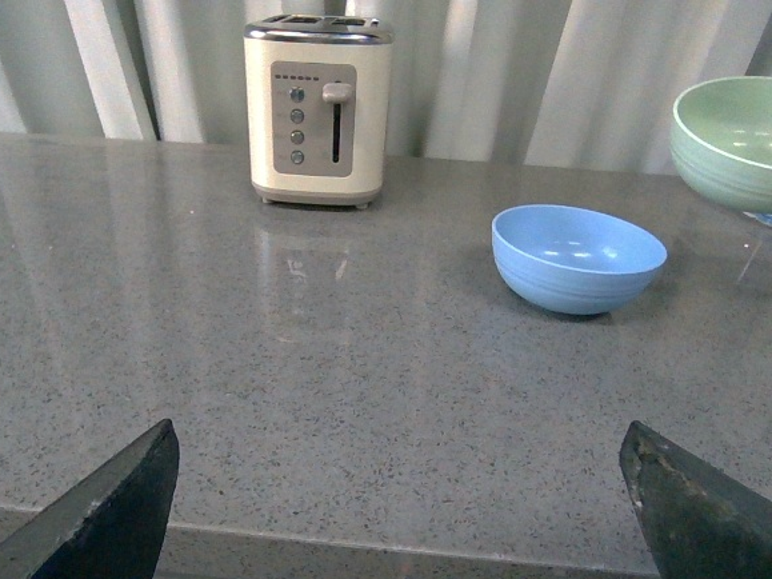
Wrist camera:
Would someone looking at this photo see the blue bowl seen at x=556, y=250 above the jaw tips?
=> Yes.
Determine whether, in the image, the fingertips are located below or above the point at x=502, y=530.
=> The fingertips appear above the point at x=502, y=530 in the image.
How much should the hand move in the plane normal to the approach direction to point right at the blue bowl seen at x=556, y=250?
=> Move the gripper 7.3 inches right and 4.4 inches down.
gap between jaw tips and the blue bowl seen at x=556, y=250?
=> 17.1 inches away.
